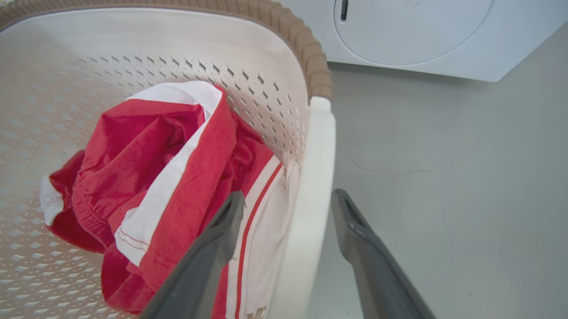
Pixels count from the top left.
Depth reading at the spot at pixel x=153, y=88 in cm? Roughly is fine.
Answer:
approximately 17cm
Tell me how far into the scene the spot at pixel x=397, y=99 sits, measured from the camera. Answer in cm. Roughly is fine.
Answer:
approximately 27cm
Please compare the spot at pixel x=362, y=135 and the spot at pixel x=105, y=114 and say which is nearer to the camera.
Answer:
the spot at pixel x=105, y=114
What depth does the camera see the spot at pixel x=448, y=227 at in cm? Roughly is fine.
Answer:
approximately 22cm
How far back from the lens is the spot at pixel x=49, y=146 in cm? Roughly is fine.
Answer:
approximately 21cm
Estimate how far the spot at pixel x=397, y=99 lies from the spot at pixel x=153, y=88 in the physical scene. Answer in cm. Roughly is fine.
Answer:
approximately 26cm
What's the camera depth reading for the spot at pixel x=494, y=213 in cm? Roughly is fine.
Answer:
approximately 22cm
